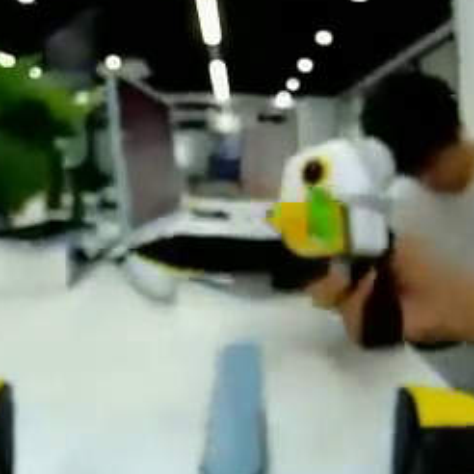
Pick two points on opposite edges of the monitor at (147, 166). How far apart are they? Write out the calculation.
Actual span ≈ 20.7 cm
Edges: (133, 82), (156, 219)
Span in pixels = sqrt((156 - 133)^2 + (219 - 82)^2) = 139 px
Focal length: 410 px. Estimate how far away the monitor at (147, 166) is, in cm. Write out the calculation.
Depth = focal length * actual span / span in pixels = 410 * 20.7 / 139 = 61.1 cm
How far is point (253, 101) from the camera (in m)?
6.170
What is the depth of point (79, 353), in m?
0.279
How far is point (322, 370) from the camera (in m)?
0.263
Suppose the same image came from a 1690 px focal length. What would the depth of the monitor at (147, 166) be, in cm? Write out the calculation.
Depth = focal length * actual span / span in pixels = 1690 * 20.7 / 139 = 251.7 cm
